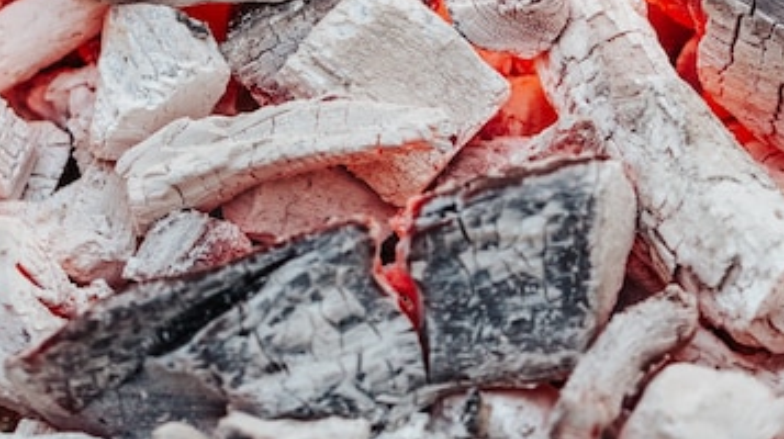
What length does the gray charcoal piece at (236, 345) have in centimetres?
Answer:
Somewhere around 8.3 centimetres.
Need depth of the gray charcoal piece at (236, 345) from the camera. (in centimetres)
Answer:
Approximately 47.1 centimetres.
